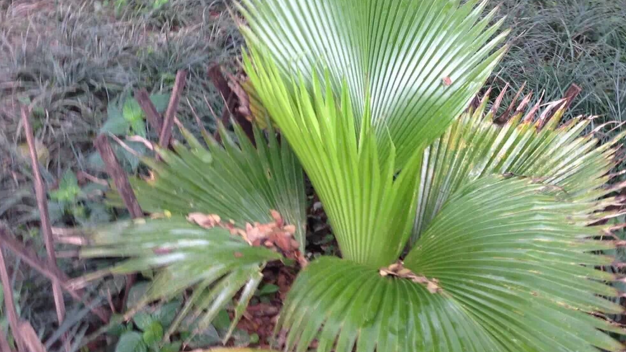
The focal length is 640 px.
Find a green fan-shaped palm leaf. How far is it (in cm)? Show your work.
Location: (473, 309)
Opposite edges: (279, 321), (615, 305)
Size in pixels = √((615 - 279)² + (321 - 305)²) = 336 px
Actual size ≈ 53.1 cm
Distance = focal length · actual size / size in pixels = 640 · 53.1 / 336 = 101.1 cm
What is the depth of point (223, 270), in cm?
107.3
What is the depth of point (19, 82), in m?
1.865
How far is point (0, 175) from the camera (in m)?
1.571
